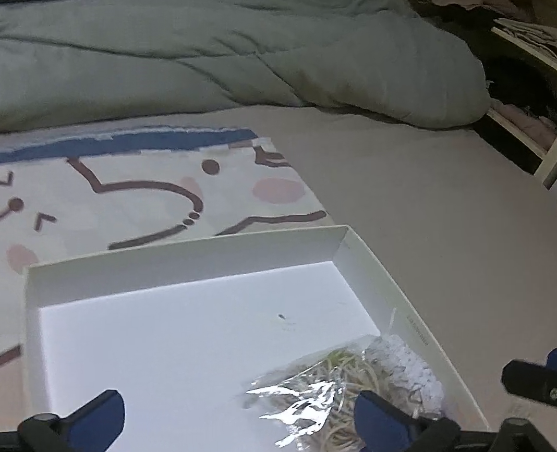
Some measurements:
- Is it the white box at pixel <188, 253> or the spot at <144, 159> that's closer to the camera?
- The white box at pixel <188, 253>, I think.
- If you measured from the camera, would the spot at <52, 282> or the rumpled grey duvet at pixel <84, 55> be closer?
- The closer one is the spot at <52, 282>.
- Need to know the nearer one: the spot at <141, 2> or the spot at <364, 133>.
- The spot at <141, 2> is nearer the lens.
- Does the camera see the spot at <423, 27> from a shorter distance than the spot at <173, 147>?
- nope
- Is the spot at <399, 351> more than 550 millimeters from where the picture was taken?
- nope
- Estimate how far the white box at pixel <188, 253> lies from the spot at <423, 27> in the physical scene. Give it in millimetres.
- Somewhere around 1100 millimeters.
